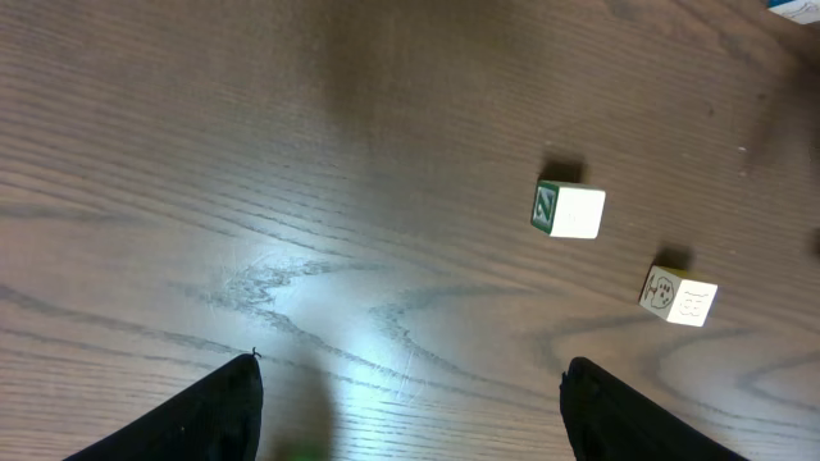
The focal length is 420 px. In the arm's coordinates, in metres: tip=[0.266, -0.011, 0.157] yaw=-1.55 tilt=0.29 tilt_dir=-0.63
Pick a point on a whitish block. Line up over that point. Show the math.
Whitish block: at (675, 296)
Where the gripper would land: (363, 226)
Offset right in the image ~ 0.199 m
Offset up in the image ~ -0.045 m
Image right, in the arm's axes = (cos(yaw), sin(yaw)) = (cos(-1.55), sin(-1.55)) = (0.021, -1.000)
Image up, in the arm's axes = (-sin(yaw), cos(yaw)) = (1.000, 0.021)
Move = offset right * image right + offset up * image up = 0.199 * (0.021, -1.000) + (-0.045) * (1.000, 0.021) = (-0.041, -0.200) m
New position = tip + move = (0.266, -0.011) + (-0.041, -0.200) = (0.225, -0.211) m
Distance to move = sqrt((-0.041)**2 + (-0.200)**2) = 0.204 m
Lined up before moving (within 0.02 m)? 0.204 >= 0.02, so no
